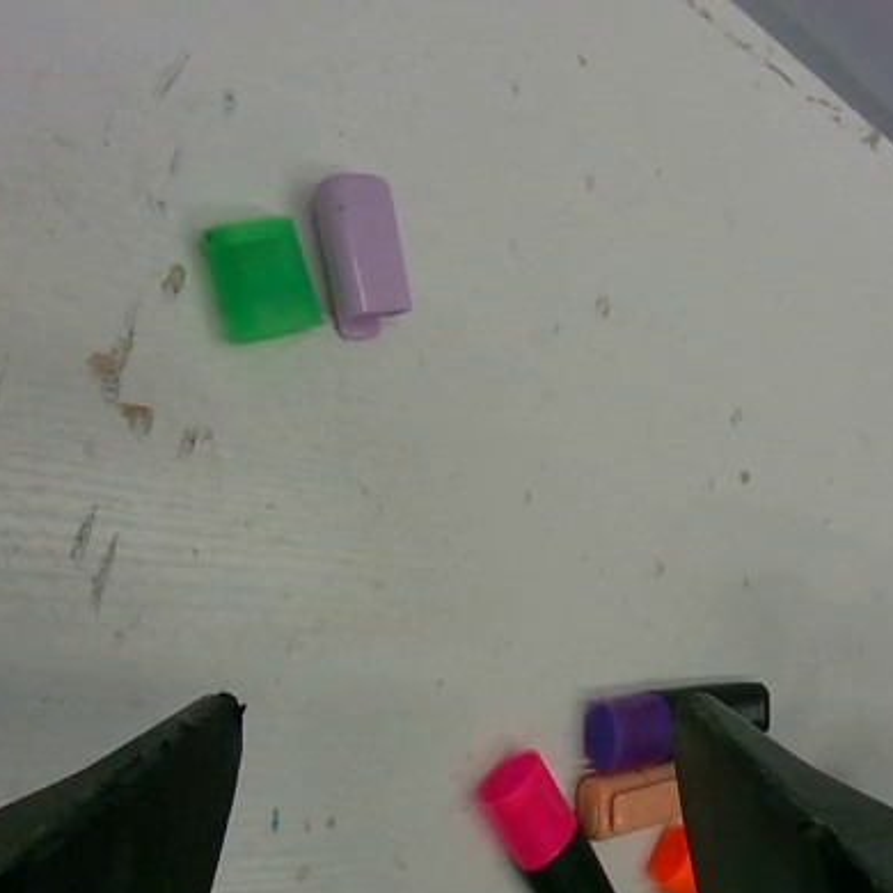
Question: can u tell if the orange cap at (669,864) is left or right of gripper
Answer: right

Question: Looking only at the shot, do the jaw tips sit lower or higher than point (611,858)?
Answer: higher

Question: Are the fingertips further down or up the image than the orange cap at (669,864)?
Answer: up

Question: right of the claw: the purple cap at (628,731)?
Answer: yes

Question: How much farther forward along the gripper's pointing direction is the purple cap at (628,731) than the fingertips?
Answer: 89 mm

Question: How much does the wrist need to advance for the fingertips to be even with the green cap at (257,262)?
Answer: 137 mm

